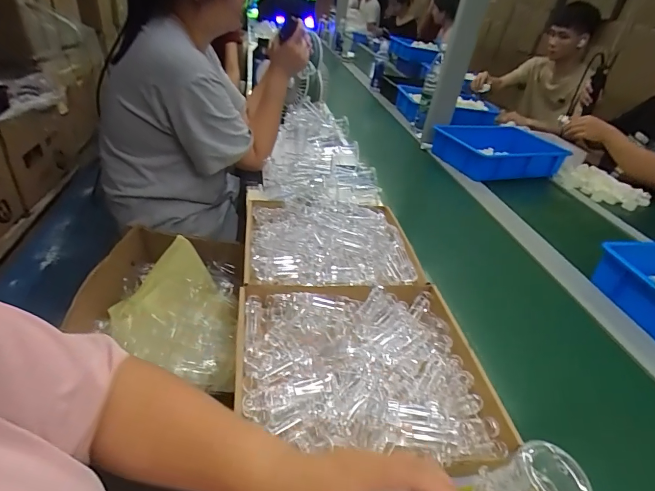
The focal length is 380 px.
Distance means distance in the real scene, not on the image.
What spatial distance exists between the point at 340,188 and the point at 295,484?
0.735 meters

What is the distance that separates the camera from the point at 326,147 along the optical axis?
115.4cm

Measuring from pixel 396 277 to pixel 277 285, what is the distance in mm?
209

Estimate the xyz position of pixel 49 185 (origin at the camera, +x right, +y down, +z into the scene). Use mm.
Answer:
(-1395, -301, 1904)

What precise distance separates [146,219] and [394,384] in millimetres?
735

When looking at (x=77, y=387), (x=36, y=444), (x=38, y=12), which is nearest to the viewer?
(x=36, y=444)

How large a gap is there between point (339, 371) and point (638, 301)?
2.160 feet

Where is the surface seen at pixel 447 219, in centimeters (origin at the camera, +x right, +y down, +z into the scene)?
(41.6, -9.1, 131.3)

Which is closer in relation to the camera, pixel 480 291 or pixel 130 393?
pixel 130 393

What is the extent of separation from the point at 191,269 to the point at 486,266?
2.715 feet

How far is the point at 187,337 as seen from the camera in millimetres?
812

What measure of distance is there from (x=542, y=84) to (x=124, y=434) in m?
2.370

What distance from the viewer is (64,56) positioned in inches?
86.12

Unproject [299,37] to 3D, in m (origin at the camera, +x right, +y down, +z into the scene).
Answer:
(-0.065, -0.490, 0.896)

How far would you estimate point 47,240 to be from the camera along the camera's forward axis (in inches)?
78.71

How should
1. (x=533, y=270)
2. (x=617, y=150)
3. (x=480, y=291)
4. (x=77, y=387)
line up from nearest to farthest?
(x=77, y=387) < (x=533, y=270) < (x=480, y=291) < (x=617, y=150)

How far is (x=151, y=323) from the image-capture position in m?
0.792

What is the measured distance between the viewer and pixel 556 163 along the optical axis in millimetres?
1339

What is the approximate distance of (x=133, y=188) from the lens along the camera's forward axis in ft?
2.986

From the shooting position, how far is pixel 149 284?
0.838 m

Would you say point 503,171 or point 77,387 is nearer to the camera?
point 77,387

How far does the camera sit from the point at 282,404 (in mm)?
431

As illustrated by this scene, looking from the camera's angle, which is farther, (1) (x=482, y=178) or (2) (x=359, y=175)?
(1) (x=482, y=178)
